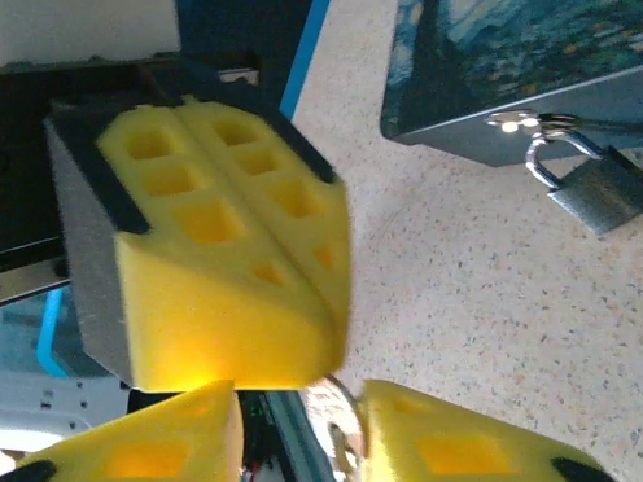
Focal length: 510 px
1. I need the width of the padlock. Reply in plain English.
I'd put it at 0.032 m.
2. Compute the real length of the padlock. Reply in plain English.
0.051 m or so.
3. Find the distance between the padlock and the camera. Reply in plain English.
The padlock sits about 0.205 m away.
